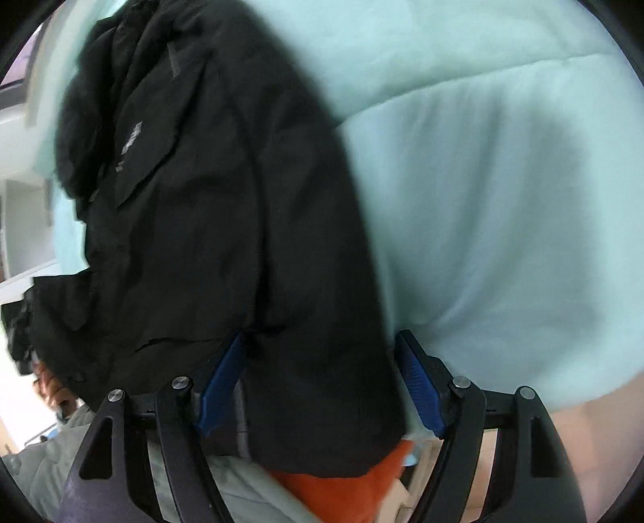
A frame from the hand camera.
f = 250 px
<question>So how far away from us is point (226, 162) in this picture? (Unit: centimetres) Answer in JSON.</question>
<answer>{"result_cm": 10.5}</answer>
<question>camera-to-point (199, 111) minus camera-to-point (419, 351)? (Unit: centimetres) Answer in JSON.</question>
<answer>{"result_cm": 2.5}</answer>
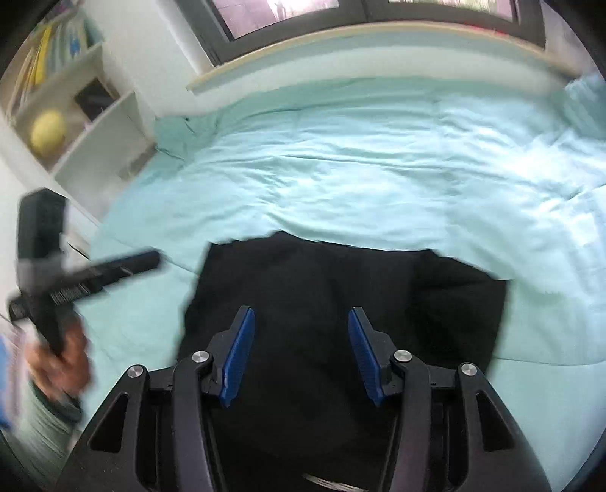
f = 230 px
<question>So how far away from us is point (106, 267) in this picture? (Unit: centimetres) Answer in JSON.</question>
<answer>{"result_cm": 15.0}</answer>
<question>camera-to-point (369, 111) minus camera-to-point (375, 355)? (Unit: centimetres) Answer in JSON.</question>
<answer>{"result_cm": 36.1}</answer>
